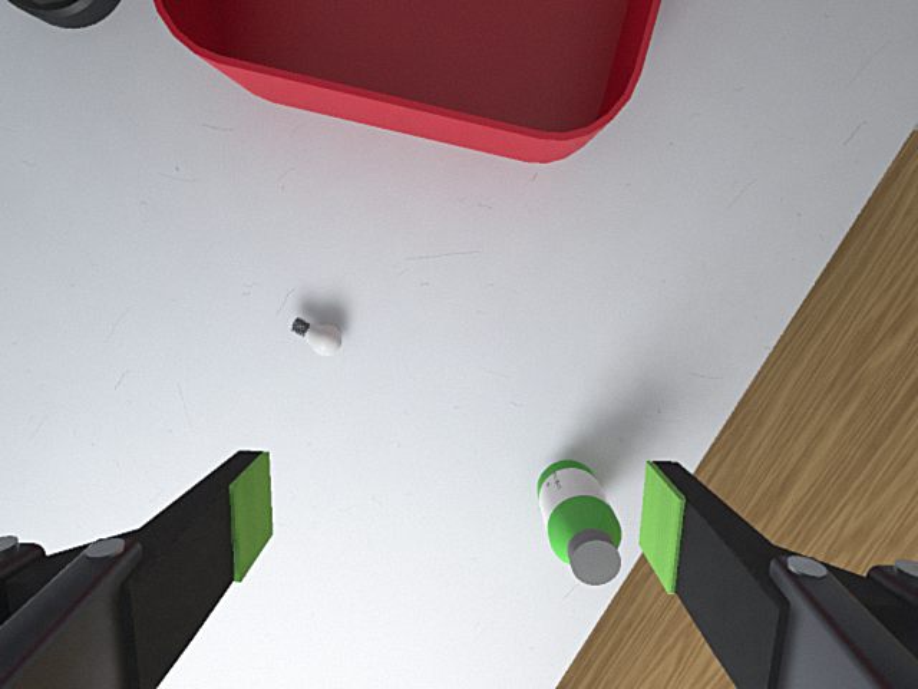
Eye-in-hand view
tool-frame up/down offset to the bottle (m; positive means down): +0.112
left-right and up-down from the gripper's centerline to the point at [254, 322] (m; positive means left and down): [+0.155, -0.003]
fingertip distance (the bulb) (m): 0.266
